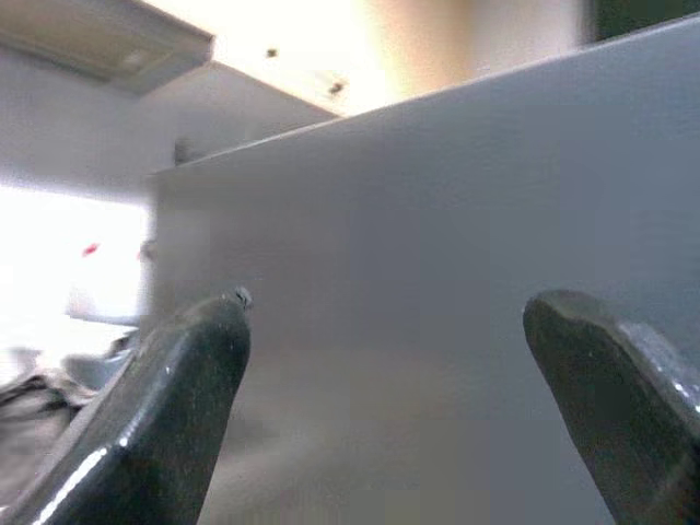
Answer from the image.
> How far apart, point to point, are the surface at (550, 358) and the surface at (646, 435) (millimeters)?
27
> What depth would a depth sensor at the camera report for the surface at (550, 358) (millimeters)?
88
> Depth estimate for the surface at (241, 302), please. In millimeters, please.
94
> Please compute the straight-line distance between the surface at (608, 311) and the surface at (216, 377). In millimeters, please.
69
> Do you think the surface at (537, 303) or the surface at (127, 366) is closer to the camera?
surface at (127, 366)
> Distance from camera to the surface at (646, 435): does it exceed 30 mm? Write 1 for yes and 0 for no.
1
